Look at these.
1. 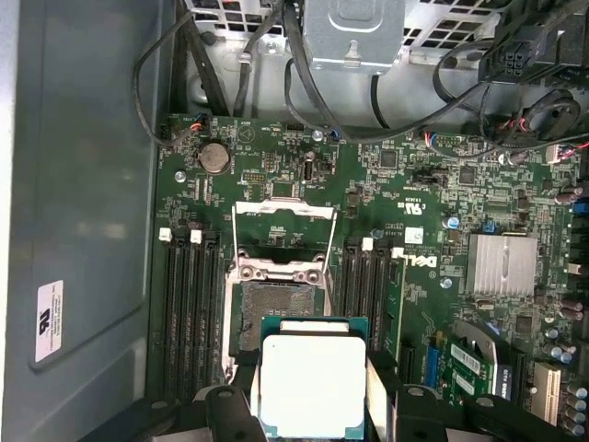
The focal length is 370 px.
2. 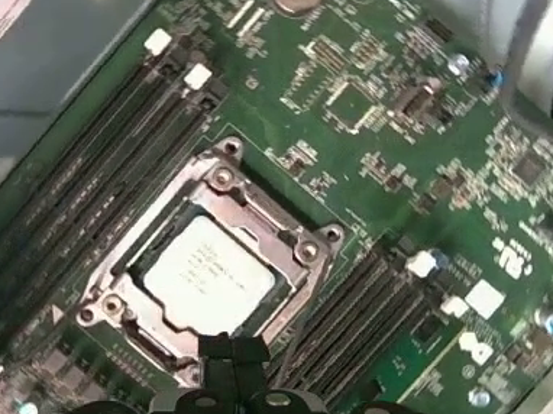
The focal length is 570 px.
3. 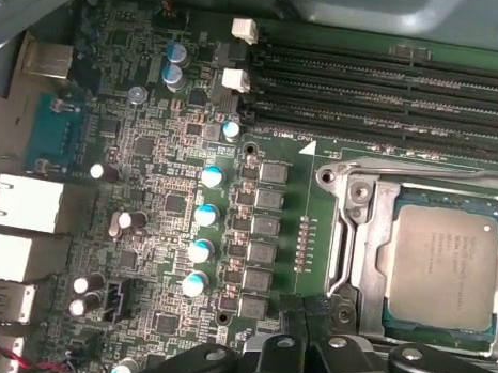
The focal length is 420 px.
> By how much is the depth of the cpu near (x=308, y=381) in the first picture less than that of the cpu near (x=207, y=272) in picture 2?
9.2 cm
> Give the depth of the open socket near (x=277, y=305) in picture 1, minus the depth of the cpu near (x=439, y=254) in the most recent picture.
10.0 cm
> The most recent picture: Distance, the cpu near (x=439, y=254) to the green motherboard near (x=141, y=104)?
approx. 13.3 cm
